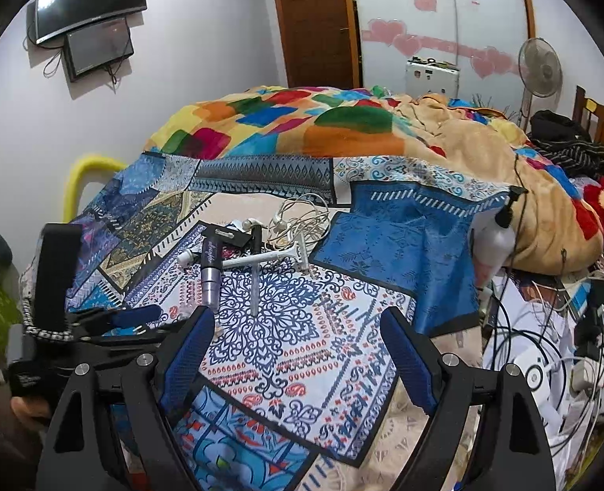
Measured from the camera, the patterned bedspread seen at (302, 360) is 19.7 centimetres away.
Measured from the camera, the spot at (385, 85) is 152.2 centimetres away.
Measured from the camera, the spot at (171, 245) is 32.3 centimetres away.
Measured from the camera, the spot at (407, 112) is 72.2 centimetres away.
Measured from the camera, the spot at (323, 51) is 194.5 centimetres away.
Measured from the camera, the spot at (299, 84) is 233.9 centimetres away.
